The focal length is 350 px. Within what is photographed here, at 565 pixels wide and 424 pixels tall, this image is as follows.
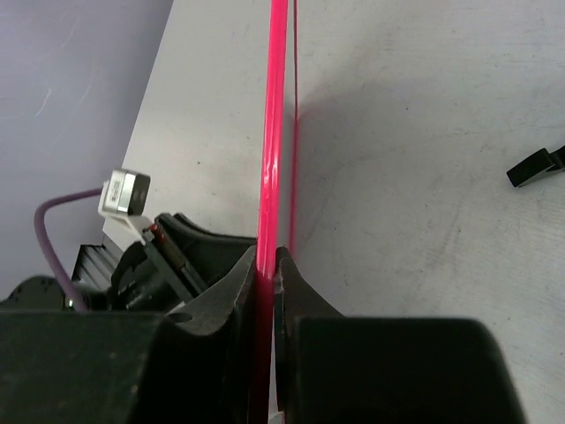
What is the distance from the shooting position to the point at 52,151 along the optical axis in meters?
0.641

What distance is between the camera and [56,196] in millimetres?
671

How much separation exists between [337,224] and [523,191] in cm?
16.3

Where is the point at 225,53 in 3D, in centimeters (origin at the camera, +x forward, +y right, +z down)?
(52.9, -8.8, -25.2)

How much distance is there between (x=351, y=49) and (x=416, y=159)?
0.153m

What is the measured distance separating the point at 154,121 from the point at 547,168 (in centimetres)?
60.6

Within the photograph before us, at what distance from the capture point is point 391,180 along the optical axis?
32.8 centimetres

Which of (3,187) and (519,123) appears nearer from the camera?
(519,123)

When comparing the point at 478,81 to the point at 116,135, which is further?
the point at 116,135

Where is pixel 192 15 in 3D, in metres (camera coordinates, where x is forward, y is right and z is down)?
(0.610, -0.162, -0.359)

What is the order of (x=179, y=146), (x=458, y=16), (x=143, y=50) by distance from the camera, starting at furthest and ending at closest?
(x=143, y=50) > (x=179, y=146) > (x=458, y=16)

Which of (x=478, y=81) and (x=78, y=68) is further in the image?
(x=78, y=68)

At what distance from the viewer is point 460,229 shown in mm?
283

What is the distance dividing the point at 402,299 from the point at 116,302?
0.261 m

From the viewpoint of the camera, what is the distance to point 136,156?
2.195ft

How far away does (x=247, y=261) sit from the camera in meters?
0.125

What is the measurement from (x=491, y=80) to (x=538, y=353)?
0.214m

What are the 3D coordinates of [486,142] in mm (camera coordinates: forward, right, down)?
(280, 167, -61)

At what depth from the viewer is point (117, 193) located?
315mm

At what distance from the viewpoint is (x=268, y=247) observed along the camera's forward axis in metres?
0.115

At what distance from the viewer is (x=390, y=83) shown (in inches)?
13.50

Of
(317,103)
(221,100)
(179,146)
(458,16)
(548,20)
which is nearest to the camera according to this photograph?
(548,20)

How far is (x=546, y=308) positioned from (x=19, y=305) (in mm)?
390
